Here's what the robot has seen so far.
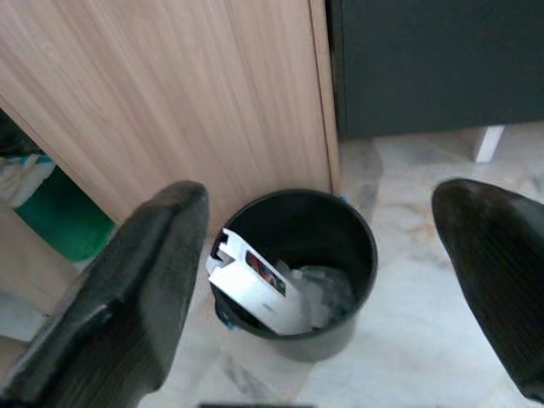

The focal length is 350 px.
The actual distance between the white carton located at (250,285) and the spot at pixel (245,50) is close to 15.4 inches.
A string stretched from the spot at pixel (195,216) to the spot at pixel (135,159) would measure 25.4 inches.
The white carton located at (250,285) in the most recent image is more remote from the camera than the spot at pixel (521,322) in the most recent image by 21.7 inches.
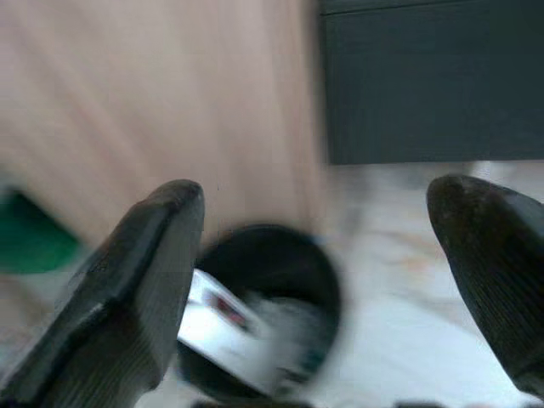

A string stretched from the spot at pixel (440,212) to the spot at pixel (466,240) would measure 0.5 inches.
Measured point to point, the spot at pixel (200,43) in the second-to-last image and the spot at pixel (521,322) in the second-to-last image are 20.4 inches apart.
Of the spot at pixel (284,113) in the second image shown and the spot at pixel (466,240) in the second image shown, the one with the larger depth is the spot at pixel (284,113) in the second image shown.
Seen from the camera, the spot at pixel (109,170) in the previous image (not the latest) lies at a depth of 27.8 inches.
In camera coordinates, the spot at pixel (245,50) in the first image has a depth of 19.7 inches.
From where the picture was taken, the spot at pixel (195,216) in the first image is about 3.5 inches away.
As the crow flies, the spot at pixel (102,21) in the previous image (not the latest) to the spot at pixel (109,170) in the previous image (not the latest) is 12.4 inches.
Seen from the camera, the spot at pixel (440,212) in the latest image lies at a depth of 3.7 inches.
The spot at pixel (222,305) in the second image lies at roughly 23.5 inches from the camera.
